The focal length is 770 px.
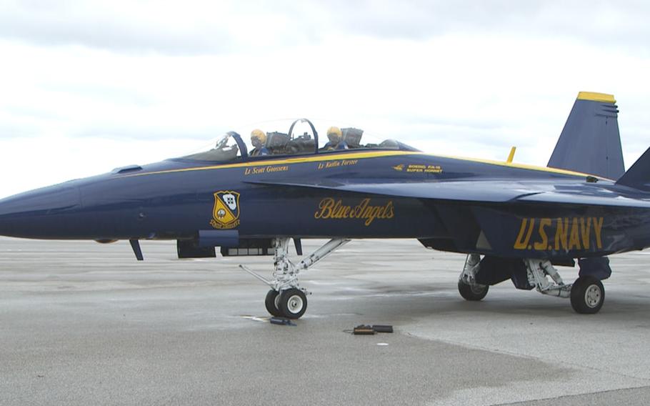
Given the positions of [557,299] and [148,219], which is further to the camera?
[557,299]

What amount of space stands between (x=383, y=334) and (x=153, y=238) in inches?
121

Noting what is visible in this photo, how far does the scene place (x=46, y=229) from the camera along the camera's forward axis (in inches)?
345

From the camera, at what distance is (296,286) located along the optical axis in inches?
405

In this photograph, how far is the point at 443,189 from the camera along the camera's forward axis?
1050cm

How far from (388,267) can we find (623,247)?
9903mm

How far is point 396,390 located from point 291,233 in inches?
175

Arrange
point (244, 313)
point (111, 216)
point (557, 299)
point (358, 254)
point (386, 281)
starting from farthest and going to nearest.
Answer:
point (358, 254) > point (386, 281) > point (557, 299) > point (244, 313) > point (111, 216)

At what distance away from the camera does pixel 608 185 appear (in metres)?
12.4

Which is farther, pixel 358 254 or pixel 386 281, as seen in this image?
pixel 358 254

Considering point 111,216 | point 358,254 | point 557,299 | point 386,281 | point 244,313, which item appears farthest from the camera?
point 358,254

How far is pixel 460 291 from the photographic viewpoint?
13.1m

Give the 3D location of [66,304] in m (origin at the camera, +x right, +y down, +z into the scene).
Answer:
(-3.99, 1.56, 11.91)

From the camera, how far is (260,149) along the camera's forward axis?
33.9ft

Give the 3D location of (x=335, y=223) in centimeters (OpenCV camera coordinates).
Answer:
(14, 28, 1055)

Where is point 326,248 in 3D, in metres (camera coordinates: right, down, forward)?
(0.02, 0.63, 10.75)

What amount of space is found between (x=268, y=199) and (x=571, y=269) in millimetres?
14224

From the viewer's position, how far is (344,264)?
2248 cm

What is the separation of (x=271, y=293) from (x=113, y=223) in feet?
7.85

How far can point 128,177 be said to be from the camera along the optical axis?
31.0 feet

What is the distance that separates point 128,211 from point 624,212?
7273 mm

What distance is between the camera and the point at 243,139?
10305 millimetres

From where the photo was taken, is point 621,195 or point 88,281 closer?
point 621,195
